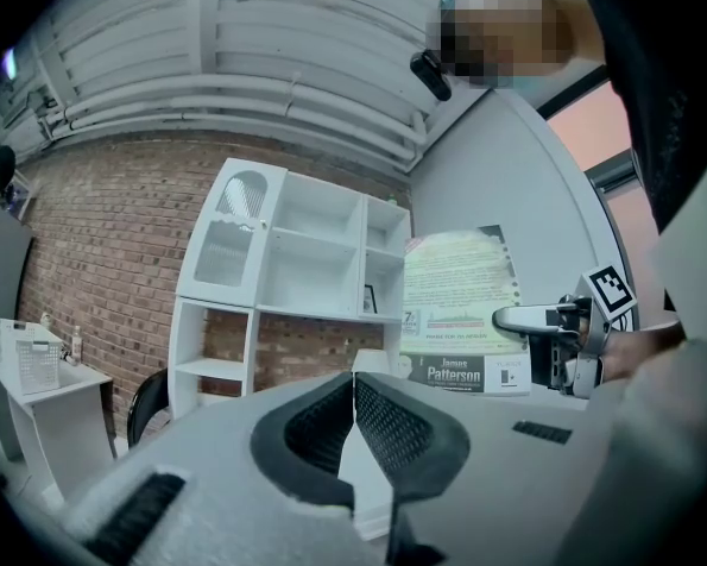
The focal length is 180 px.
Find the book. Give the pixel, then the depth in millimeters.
column 459, row 309, 224 mm
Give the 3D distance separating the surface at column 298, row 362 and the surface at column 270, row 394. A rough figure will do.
Around 904 mm
